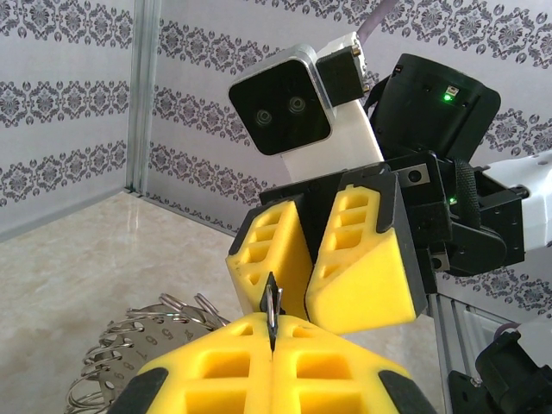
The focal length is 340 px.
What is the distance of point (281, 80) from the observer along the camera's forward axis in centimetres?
15.2

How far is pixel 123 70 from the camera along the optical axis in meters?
0.714

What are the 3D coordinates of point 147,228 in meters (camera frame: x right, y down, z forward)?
(-0.245, 0.036, 0.675)

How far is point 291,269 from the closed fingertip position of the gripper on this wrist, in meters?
0.046

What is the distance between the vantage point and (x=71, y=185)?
69.2cm

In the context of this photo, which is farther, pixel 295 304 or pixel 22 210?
pixel 22 210

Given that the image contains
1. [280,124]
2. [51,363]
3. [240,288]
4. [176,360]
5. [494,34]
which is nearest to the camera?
[176,360]

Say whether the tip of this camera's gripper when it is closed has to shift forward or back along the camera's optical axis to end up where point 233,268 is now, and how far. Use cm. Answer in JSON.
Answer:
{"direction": "forward", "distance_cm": 3.9}

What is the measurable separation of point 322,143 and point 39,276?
19.83 inches

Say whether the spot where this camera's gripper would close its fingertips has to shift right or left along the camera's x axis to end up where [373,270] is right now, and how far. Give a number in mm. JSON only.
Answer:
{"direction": "right", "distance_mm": 32}

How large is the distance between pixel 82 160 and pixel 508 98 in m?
0.795

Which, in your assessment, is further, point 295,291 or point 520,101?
point 520,101

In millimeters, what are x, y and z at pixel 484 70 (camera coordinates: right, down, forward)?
(348, -227, 545)

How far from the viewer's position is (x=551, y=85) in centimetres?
52.3

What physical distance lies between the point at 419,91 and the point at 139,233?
1.874ft

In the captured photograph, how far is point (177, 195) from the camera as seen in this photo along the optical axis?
0.845 meters

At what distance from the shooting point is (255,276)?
0.409ft

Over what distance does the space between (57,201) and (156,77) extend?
1.108ft

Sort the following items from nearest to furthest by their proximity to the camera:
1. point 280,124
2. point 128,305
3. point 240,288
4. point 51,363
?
point 240,288
point 280,124
point 51,363
point 128,305

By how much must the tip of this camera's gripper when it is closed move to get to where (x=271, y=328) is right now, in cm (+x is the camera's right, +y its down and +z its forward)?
(-0.1, -0.6, -1.2)

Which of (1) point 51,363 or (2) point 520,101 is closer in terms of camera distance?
(1) point 51,363

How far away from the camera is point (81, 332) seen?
42.9 cm

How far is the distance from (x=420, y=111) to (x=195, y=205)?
2.249ft

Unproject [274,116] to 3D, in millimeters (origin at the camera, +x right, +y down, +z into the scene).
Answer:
(2, -45, 163)

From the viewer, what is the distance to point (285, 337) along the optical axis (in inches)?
3.07

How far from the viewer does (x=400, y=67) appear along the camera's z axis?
0.219 m

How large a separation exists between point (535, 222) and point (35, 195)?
73.3 cm
